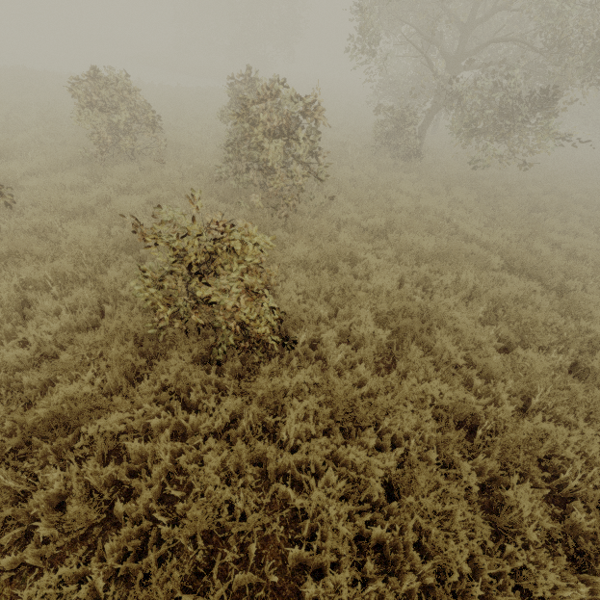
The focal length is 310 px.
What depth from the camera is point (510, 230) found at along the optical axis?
9.45 metres

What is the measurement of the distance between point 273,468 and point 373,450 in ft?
4.21

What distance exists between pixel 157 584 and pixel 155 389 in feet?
6.59

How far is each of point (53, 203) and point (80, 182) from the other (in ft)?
6.39

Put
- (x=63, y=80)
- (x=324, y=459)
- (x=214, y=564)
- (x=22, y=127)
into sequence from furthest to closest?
(x=63, y=80) → (x=22, y=127) → (x=324, y=459) → (x=214, y=564)

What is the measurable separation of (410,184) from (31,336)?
10837 millimetres

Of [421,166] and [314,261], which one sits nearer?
[314,261]

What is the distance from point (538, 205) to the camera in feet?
39.1

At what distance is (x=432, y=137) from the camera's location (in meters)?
20.0

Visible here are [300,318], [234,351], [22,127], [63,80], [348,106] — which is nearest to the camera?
[234,351]

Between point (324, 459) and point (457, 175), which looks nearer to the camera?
point (324, 459)

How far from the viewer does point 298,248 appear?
21.8 ft

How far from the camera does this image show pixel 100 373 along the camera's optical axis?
161 inches

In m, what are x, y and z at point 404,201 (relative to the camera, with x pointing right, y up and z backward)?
(3.19, 2.99, -9.41)

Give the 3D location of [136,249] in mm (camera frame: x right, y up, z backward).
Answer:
(-3593, 1102, -6720)

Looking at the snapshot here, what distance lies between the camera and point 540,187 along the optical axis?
1385cm

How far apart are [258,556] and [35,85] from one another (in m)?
24.2

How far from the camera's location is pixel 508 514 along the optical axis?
3.35 meters

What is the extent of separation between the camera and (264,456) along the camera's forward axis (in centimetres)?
355

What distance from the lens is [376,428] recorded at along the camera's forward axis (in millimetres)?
4230

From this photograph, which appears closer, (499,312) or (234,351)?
(234,351)

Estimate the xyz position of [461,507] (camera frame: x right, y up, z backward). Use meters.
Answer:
(1.69, -2.16, -3.24)
